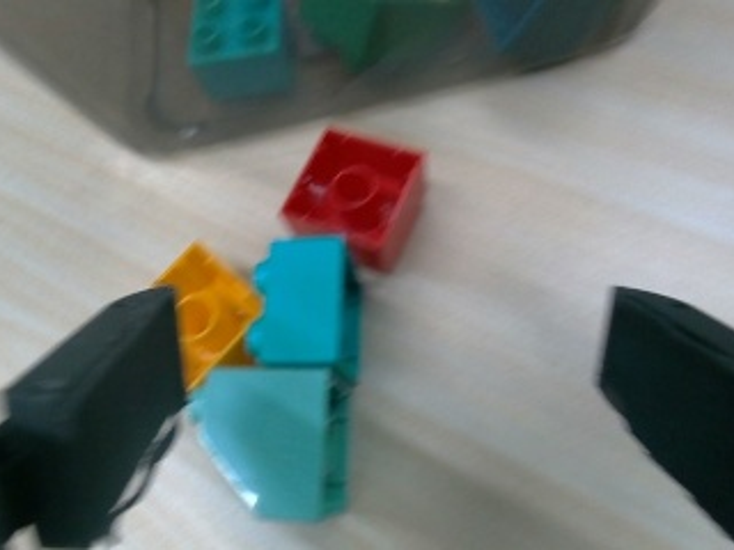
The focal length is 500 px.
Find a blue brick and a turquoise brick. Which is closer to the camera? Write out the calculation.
Blue brick: at (303, 335), depth ≈ 11.8 cm
Turquoise brick: at (239, 60), depth ≈ 14.2 cm
Compare the depths: 11.8 < 14.2
Closer: blue brick
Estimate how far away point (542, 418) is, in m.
0.13
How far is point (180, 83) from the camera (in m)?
0.15
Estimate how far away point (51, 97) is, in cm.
20.9
